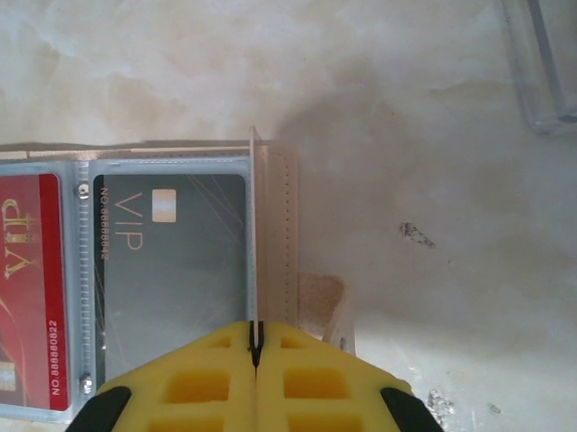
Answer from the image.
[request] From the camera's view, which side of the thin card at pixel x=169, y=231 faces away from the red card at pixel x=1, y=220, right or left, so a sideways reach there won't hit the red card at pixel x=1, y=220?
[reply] right
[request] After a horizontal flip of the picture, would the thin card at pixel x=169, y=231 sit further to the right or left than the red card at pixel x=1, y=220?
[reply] left
